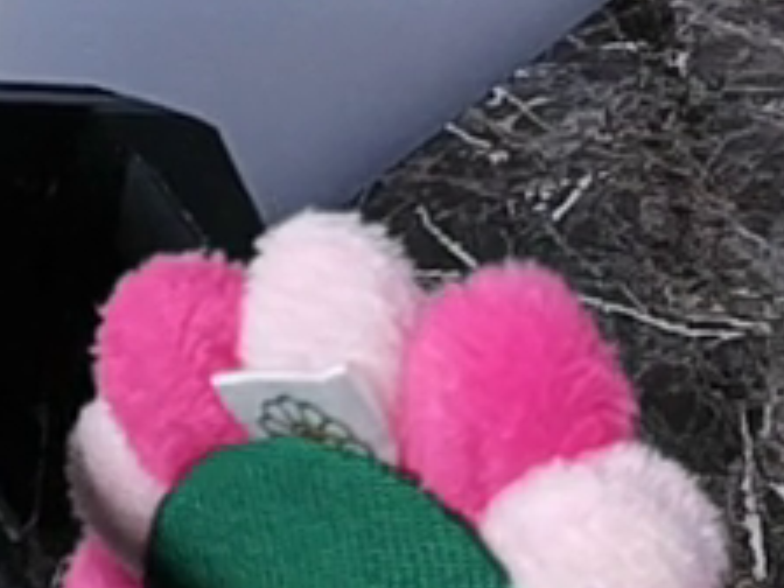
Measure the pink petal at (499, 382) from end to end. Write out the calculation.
Actual size ≈ 1.6 cm
Opposite edges: (399, 435), (597, 331)
Size in the image = √((597 − 399)² + (435 − 331)²) = 224 px
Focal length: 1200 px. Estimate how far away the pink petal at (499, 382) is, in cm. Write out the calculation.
Depth = focal length × actual size / size in the image = 1200 × 1.6 / 224 = 8.6 cm
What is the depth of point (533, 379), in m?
0.08
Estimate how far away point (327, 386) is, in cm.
8.7
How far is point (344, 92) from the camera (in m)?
0.76
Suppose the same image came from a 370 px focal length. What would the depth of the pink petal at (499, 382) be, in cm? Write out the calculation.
Depth = focal length × actual size / size in the image = 370 × 1.6 / 224 = 2.6 cm
